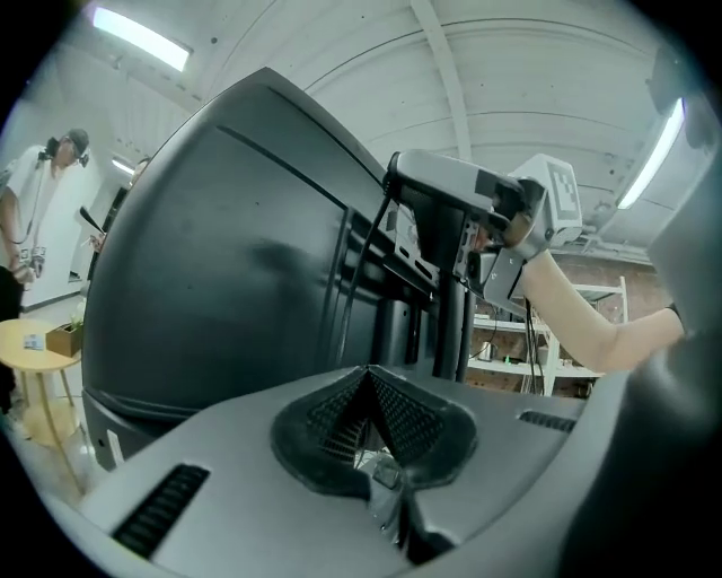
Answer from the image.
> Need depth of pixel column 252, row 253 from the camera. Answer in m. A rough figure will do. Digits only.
0.17
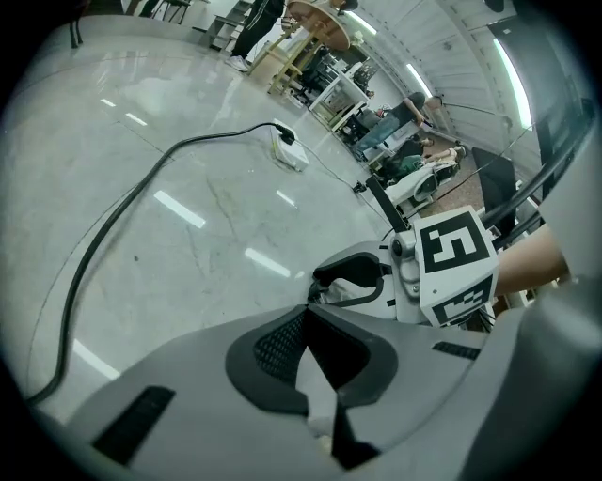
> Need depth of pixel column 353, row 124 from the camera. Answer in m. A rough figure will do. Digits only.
2.30
